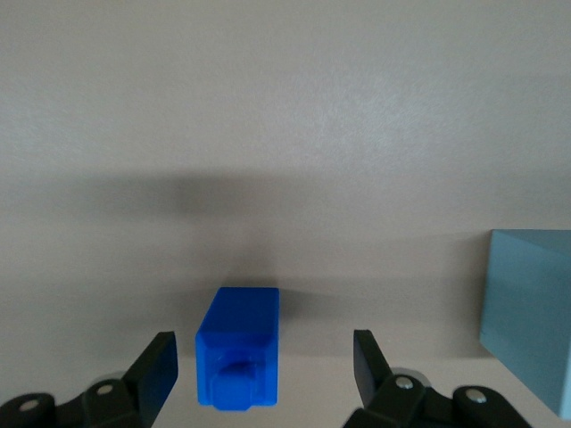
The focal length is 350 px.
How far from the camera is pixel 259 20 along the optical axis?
22.2 centimetres

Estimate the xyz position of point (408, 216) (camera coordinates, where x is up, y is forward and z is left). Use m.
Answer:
(-0.001, 0.246, -0.085)

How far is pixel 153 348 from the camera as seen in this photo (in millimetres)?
127

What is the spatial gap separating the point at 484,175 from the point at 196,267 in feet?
0.71

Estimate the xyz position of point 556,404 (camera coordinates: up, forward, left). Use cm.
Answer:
(-10.4, 18.7, -14.6)

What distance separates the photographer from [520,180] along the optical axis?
24.3 centimetres

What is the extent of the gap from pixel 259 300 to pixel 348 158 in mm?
115

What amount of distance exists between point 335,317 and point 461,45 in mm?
210

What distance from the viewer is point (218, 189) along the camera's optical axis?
9.48 inches

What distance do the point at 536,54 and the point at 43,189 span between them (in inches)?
13.78

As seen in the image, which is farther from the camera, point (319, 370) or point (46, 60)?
point (319, 370)

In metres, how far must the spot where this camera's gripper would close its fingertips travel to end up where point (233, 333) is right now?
0.04

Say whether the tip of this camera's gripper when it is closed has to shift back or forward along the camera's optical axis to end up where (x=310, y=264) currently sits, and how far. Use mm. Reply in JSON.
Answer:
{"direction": "forward", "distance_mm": 96}

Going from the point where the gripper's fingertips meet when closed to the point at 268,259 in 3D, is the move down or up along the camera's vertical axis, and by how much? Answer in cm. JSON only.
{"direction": "up", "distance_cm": 2.1}

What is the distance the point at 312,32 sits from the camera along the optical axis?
0.22 metres

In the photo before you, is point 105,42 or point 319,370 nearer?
point 105,42

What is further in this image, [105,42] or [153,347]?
[105,42]

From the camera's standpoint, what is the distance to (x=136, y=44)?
223 mm

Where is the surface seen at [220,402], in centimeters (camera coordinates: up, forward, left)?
(-10.0, 18.1, 3.6)

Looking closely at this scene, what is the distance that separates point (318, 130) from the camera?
23.5 cm

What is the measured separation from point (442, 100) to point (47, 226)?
11.43 inches

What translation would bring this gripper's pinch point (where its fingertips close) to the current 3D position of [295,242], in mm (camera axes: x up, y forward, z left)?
(33, 93, -14)

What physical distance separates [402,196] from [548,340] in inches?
4.67

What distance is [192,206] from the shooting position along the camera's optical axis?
0.24 m

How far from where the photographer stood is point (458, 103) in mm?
233
